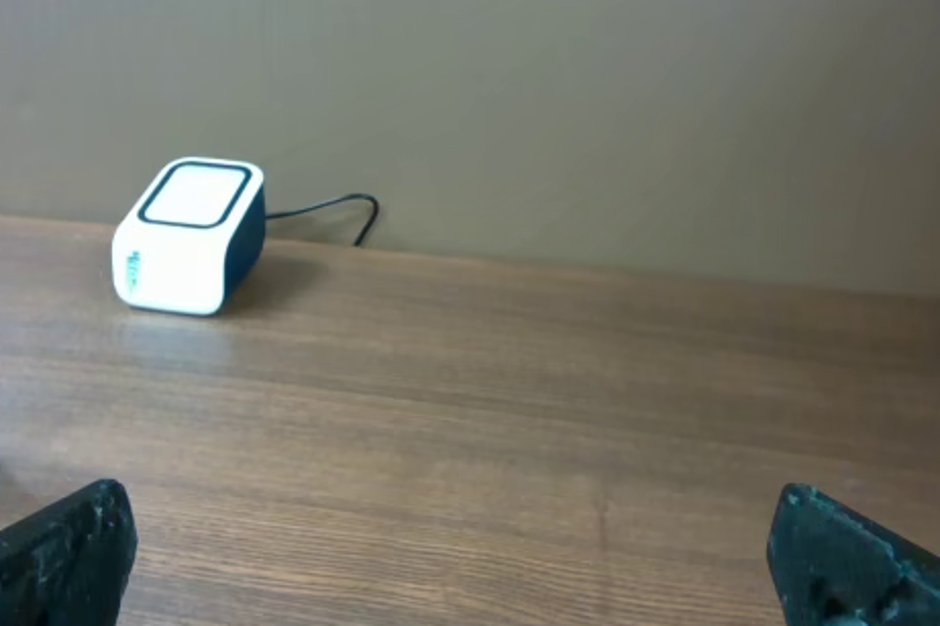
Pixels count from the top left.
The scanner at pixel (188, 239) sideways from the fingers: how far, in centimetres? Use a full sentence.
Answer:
The off-center distance of the scanner at pixel (188, 239) from the gripper centerline is 19.9cm to the left.
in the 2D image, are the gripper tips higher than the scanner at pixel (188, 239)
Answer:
No.
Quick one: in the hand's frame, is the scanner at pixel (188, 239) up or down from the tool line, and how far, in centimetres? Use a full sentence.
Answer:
In the gripper's frame, the vertical correction needed to align with the scanner at pixel (188, 239) is 11.1cm down.
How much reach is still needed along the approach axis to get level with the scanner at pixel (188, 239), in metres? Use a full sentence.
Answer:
Only counting the approach direction, the scanner at pixel (188, 239) is forward of the fingertip plane by 0.383m.
